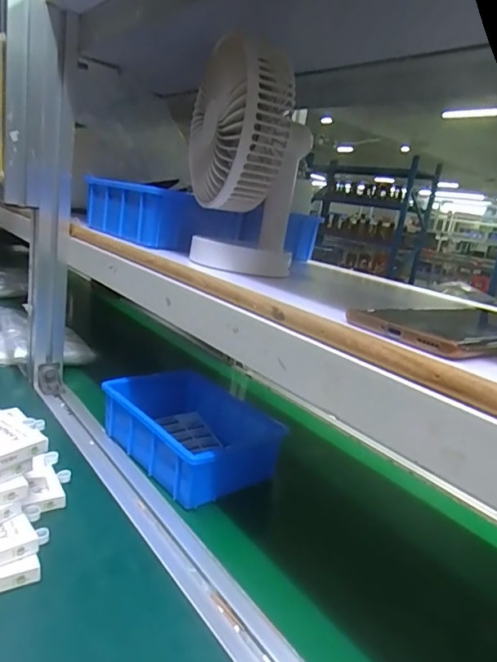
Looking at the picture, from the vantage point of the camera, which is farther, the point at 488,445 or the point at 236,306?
the point at 236,306

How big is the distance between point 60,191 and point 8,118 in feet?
0.357

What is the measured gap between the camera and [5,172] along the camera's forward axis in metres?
0.601

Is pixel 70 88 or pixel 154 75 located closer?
pixel 70 88

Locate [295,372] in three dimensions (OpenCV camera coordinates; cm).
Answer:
(3.1, 2.7, 31.3)

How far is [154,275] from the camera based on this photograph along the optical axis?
465 millimetres

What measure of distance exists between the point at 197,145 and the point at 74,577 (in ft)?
1.289

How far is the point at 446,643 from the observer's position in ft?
1.246

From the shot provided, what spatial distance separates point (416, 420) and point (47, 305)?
0.579 m

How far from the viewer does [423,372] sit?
0.245 metres

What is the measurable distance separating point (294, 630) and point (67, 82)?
70.1 cm

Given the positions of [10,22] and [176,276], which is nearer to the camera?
[176,276]

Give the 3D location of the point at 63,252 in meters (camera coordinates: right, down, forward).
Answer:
(-0.253, -0.108, 0.647)

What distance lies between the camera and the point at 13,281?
1078 millimetres

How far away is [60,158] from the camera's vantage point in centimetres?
69.9

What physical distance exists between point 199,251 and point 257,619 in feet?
1.040

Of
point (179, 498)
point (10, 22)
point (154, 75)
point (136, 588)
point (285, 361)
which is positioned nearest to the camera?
point (285, 361)

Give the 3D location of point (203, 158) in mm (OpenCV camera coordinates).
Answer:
(-42, -163, 446)

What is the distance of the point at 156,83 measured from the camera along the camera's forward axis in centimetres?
77.7

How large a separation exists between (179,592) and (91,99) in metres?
0.672

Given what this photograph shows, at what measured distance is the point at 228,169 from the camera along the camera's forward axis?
1.325 feet

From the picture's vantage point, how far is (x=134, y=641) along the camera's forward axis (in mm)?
322

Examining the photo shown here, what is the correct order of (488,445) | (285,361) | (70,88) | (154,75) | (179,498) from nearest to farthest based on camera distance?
(488,445) < (285,361) < (179,498) < (70,88) < (154,75)
